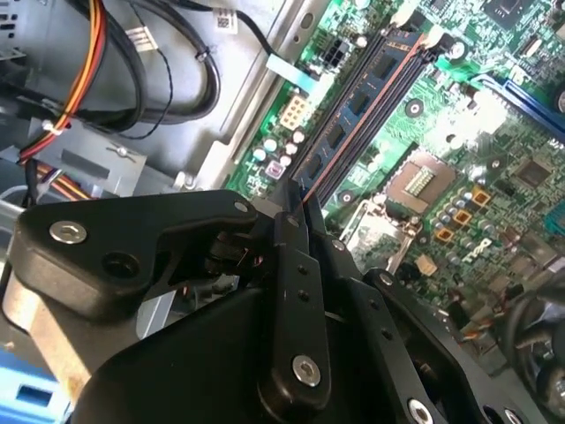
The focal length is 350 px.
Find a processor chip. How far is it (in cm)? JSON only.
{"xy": [532, 174], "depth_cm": 24.6}
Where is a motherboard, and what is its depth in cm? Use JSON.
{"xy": [433, 165], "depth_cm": 24.2}
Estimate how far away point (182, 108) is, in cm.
23.8
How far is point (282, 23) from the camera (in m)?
0.210
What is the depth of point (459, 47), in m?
0.205
